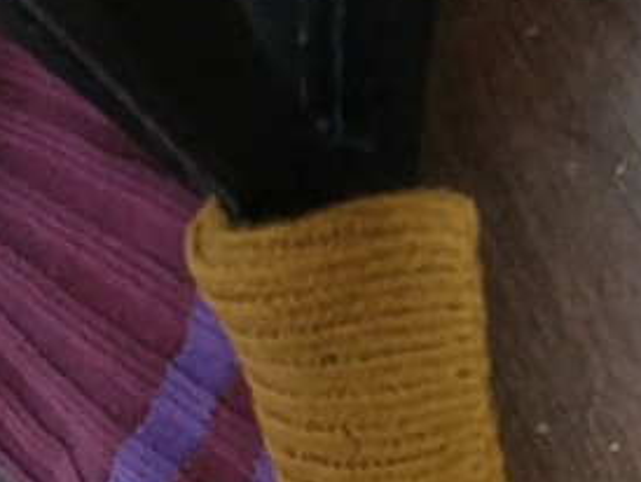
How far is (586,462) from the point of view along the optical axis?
0.092 meters

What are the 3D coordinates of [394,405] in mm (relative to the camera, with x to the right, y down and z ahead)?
(7, 16, 77)

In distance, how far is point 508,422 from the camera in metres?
0.097

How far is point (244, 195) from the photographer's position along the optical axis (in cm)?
7.9

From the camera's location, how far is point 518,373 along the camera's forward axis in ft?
0.318

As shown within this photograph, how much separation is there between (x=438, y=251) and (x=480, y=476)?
25mm

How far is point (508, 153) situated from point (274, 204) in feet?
0.119

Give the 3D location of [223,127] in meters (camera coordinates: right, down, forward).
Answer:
(-0.009, -0.011, 0.073)

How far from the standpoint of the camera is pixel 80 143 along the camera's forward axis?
0.129 meters

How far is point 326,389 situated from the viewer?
7.8 centimetres

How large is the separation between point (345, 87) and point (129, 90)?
2.8 cm

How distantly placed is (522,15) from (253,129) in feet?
0.155

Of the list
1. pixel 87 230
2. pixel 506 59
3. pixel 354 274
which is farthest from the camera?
pixel 87 230

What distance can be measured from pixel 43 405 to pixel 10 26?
76 millimetres

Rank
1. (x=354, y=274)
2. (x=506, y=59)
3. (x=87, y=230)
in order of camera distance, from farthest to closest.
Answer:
1. (x=87, y=230)
2. (x=506, y=59)
3. (x=354, y=274)

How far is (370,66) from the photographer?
0.085 m

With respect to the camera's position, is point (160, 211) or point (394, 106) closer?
point (394, 106)

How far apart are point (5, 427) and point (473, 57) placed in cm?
9.9

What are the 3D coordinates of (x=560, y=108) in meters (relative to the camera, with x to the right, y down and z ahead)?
(0.031, -0.018, 0.098)

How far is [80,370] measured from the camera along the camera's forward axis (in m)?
0.125

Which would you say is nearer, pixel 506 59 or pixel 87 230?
pixel 506 59

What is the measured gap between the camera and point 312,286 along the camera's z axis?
7.7cm

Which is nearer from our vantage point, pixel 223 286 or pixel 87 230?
pixel 223 286
